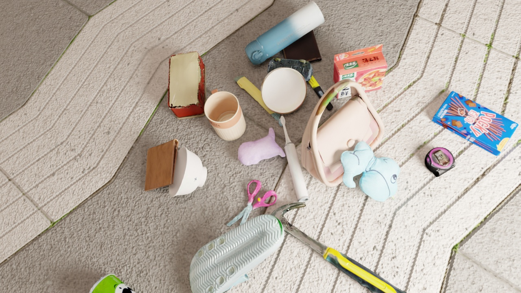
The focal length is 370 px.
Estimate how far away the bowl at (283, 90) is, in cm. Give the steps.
Endpoints: (283, 67), (283, 114)
Physical size ≈ 11.7 cm
Apparent size = 114 - 67 = 47 px
Distance = focal length × physical size / apparent size = 370 × 11.7 / 47 = 92.1 cm
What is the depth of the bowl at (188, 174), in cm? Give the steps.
Endpoints: (184, 146), (184, 195)
Physical size ≈ 11.3 cm
Apparent size = 195 - 146 = 49 px
Distance = focal length × physical size / apparent size = 370 × 11.3 / 49 = 85.3 cm
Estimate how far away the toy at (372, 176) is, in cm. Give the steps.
Endpoints: (340, 156), (397, 185)
Physical size ≈ 13.5 cm
Apparent size = √((397 - 340)² + (185 - 156)²) = 64 px
Distance = focal length × physical size / apparent size = 370 × 13.5 / 64 = 78.0 cm
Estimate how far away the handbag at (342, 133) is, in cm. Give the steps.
Endpoints: (369, 100), (303, 167)
Physical size ≈ 19.6 cm
Apparent size = √((369 - 303)² + (167 - 100)²) = 94 px
Distance = focal length × physical size / apparent size = 370 × 19.6 / 94 = 77.1 cm
